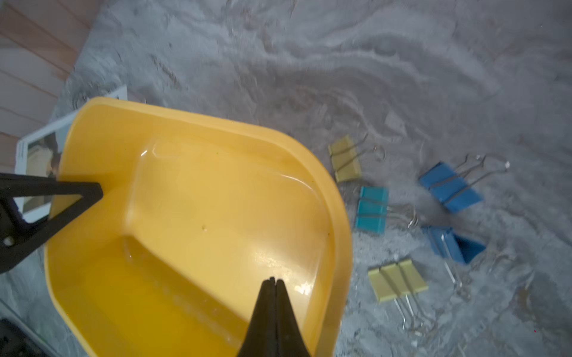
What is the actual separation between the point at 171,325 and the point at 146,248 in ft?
0.27

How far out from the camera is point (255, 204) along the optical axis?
172 millimetres

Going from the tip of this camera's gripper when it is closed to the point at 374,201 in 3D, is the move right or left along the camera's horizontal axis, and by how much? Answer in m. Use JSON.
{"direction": "right", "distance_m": 0.129}

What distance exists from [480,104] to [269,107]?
0.937 feet

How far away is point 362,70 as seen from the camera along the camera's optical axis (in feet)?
1.00

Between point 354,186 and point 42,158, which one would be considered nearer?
point 354,186

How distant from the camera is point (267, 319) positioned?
0.07 metres

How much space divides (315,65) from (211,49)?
0.674 ft

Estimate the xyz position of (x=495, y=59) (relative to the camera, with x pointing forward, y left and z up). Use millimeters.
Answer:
(265, -295, 145)

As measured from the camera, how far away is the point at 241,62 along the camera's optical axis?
36.0 centimetres

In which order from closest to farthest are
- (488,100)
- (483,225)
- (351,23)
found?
1. (483,225)
2. (488,100)
3. (351,23)

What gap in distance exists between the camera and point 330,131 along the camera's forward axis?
299 mm

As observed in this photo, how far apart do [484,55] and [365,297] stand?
339 millimetres

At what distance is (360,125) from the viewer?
0.29 metres

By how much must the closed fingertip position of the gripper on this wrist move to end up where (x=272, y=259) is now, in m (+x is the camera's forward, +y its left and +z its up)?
(0.073, 0.002, -0.015)

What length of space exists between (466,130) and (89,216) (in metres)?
0.45

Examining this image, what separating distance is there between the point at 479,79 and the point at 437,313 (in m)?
0.28

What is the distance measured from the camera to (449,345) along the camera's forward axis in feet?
0.72

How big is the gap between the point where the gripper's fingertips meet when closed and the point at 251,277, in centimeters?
8.8

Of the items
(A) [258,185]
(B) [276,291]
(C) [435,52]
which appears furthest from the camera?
(C) [435,52]

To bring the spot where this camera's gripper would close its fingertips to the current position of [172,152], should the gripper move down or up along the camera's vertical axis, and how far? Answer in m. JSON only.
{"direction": "up", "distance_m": 0.073}

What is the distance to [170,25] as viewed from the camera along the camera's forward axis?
42.2 cm

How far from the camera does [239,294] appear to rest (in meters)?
0.18

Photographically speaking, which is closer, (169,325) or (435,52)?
(169,325)

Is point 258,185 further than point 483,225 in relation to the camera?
No

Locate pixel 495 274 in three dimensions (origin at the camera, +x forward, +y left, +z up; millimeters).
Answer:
(223, -247, -102)

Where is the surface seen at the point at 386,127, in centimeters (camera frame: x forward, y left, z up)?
(28.1, -15.8, 6.4)
